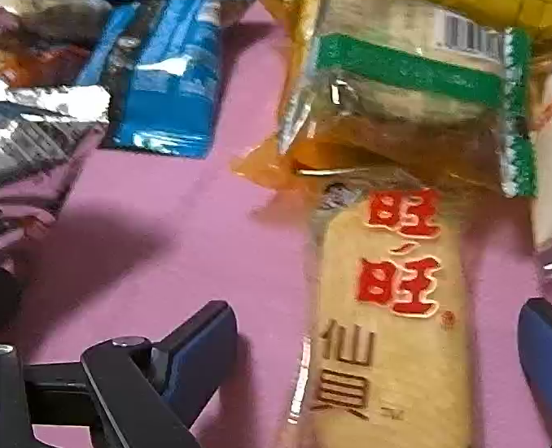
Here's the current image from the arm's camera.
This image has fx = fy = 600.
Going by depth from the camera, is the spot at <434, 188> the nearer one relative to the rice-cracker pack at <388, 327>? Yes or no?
No.
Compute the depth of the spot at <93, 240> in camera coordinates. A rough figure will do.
Approximately 8 inches.
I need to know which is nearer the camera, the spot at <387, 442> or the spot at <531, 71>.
The spot at <387, 442>.
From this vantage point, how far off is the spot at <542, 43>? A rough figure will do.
Approximately 7 inches.
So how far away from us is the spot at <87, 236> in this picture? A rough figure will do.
Approximately 8 inches.
